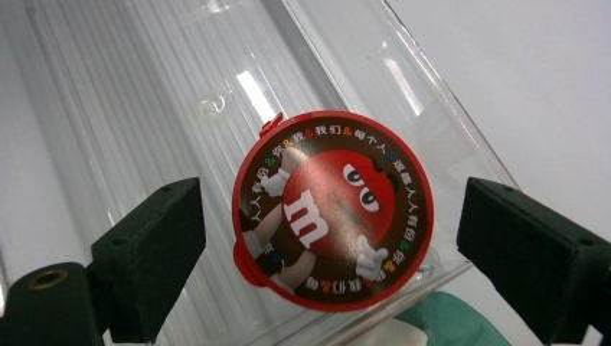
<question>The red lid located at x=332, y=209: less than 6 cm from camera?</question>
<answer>no</answer>
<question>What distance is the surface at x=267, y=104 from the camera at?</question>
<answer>That's 19.2 cm.</answer>
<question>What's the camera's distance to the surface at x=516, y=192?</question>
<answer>Maybe 8.3 cm.</answer>
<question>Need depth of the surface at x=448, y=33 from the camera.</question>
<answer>Somewhere near 21.7 cm.</answer>
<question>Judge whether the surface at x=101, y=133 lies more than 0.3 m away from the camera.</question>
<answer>no</answer>
